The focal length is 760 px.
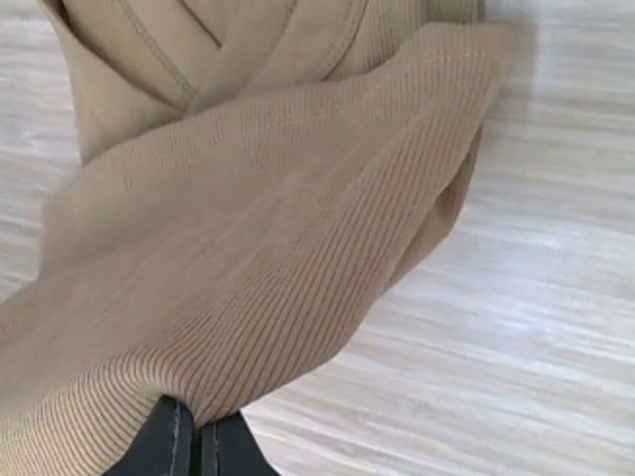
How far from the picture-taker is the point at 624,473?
0.897ft

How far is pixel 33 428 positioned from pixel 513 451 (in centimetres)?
19.0

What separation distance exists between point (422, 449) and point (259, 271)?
170 mm

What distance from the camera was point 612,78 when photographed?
244mm

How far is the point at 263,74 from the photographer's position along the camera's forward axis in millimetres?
274

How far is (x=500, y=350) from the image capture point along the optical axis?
27.8cm

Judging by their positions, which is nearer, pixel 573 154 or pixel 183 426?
pixel 183 426

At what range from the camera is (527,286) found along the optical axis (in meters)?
0.27

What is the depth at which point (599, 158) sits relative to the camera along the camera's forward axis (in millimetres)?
251

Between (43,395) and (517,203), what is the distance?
170 millimetres

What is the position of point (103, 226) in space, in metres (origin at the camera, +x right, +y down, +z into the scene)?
(-0.079, -0.004, 0.277)

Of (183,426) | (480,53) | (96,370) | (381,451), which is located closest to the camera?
(183,426)

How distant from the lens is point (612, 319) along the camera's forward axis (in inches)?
10.30

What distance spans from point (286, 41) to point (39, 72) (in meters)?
0.12

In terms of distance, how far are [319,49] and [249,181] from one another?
52 millimetres

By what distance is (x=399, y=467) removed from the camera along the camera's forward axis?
0.31 m

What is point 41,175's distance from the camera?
331 mm

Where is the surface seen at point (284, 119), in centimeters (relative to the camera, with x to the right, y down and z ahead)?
(-1.1, -3.7, 24.7)

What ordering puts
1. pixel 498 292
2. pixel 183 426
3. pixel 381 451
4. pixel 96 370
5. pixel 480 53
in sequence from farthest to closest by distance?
pixel 381 451, pixel 498 292, pixel 480 53, pixel 96 370, pixel 183 426

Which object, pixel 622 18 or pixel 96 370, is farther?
pixel 622 18

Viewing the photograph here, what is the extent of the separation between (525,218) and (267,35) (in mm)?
109

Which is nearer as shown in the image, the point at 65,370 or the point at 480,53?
the point at 65,370

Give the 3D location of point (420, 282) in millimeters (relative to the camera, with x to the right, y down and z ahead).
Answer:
(36, 17, 282)
